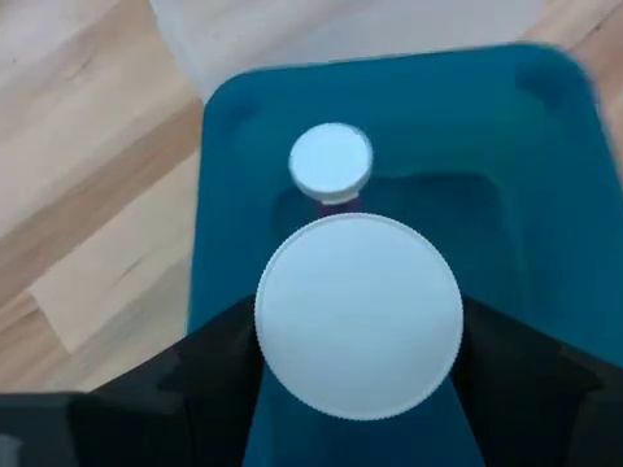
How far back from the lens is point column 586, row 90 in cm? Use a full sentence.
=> The distance from the camera to point column 586, row 90 is 12.9 centimeters.
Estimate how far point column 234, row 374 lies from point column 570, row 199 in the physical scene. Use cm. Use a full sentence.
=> The straight-line distance between point column 570, row 199 and point column 234, row 374 is 12.7 centimeters.
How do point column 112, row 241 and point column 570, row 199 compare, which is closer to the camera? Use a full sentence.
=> Point column 112, row 241 and point column 570, row 199 differ in depth, and the closer of them is point column 570, row 199.
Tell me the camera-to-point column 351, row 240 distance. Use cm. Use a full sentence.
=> From where the picture was taken, point column 351, row 240 is about 9.1 centimeters away.
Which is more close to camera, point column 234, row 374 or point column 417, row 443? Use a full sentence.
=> Looking at point column 234, row 374 and point column 417, row 443, the camera sits closer to point column 234, row 374.
